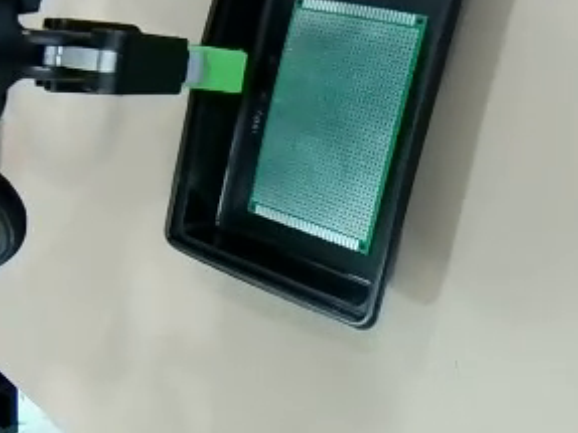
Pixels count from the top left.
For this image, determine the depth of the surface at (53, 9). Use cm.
Approx. 60.4cm
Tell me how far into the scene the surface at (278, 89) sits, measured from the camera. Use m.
Approx. 0.394m
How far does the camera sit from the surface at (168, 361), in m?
Approx. 0.483m
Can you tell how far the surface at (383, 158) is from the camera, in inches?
Approx. 13.6in
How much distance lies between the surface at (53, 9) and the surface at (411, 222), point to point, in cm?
Approx. 42.2cm
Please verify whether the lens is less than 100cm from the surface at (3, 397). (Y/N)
N
